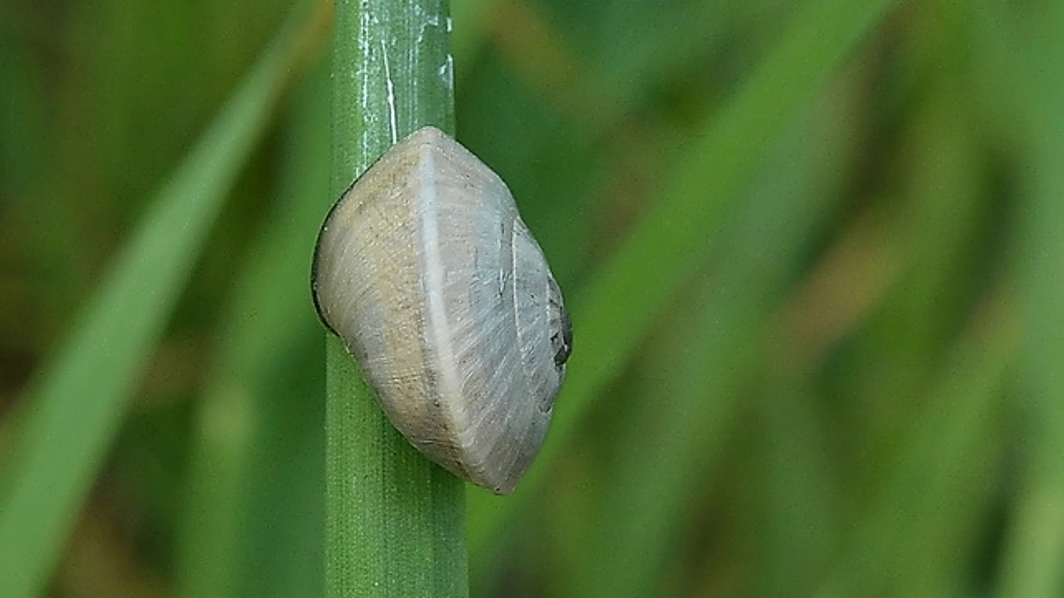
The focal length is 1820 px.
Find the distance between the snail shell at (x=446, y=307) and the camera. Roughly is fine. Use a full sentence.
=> The snail shell at (x=446, y=307) is at a depth of 6 cm.
